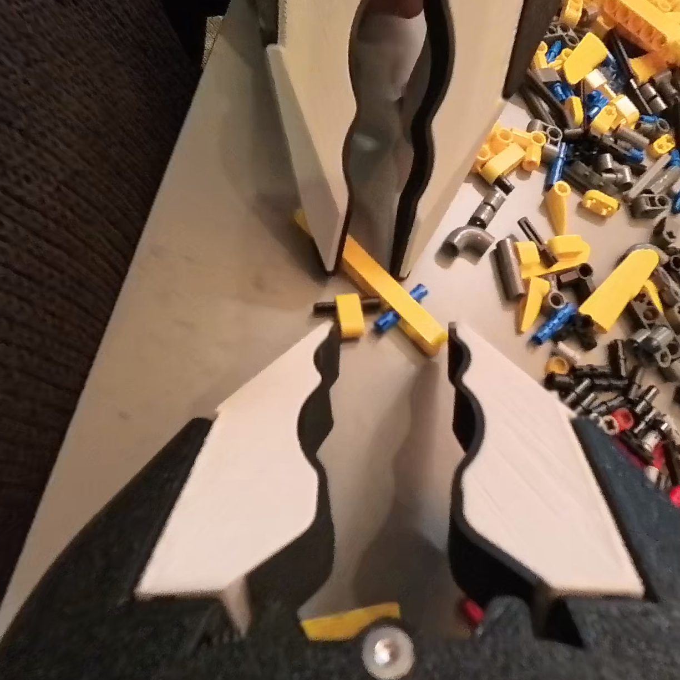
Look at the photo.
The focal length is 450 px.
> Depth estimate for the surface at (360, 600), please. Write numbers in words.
one hundred twenty-eight millimetres
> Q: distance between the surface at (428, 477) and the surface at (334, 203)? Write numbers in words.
ninety-three millimetres
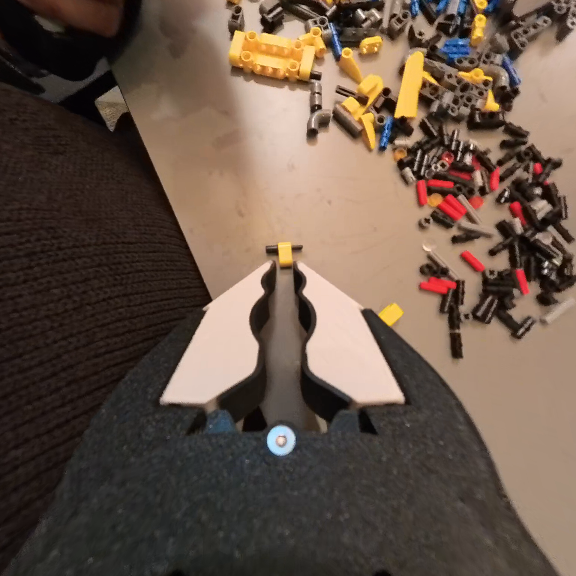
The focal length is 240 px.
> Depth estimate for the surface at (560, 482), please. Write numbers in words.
one hundred forty-four millimetres
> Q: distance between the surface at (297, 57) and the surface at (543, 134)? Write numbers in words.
one hundred eighty millimetres
